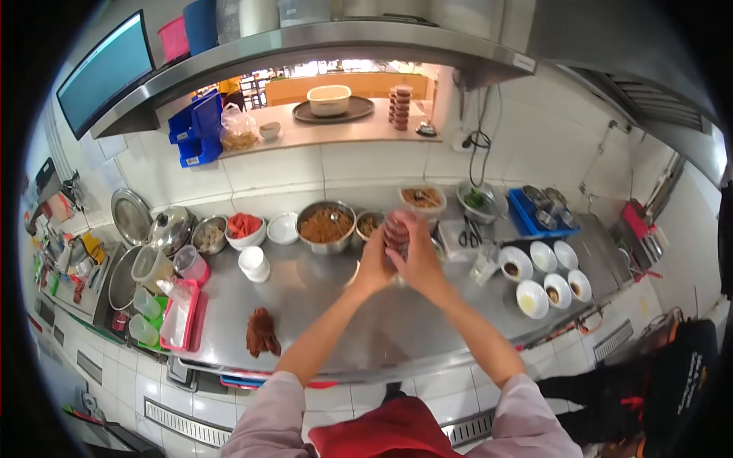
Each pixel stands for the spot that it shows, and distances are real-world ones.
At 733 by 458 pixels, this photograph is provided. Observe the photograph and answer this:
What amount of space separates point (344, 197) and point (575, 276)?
1118 mm

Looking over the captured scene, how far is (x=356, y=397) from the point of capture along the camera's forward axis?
1253 millimetres

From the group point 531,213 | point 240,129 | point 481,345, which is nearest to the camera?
point 481,345

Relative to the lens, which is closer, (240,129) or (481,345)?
(481,345)

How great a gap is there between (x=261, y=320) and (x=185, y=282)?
38.5 centimetres

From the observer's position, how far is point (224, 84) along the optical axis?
2210 mm

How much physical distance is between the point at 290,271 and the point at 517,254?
90.5cm

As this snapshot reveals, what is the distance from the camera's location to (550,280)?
0.78 meters

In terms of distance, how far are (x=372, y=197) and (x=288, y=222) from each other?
1.152ft

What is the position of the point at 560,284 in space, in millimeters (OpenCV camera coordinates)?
(772, 190, 769)

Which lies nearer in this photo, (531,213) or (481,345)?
(481,345)

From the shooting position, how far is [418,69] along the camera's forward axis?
2677 millimetres

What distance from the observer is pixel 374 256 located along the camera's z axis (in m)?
0.45

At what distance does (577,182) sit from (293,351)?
69.58 inches

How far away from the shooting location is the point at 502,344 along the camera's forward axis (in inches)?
13.35

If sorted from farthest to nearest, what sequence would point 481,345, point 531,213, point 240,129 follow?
point 531,213
point 240,129
point 481,345

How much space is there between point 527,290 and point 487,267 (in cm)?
19.4

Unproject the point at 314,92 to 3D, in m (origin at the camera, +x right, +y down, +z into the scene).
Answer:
(-0.306, -0.696, 0.911)

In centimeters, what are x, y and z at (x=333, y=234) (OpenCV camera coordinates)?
(-15.9, -2.2, 81.0)

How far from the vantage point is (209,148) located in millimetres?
641

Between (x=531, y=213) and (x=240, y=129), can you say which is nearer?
(x=240, y=129)

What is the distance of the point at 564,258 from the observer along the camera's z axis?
0.87 metres

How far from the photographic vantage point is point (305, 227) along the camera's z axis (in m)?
0.81
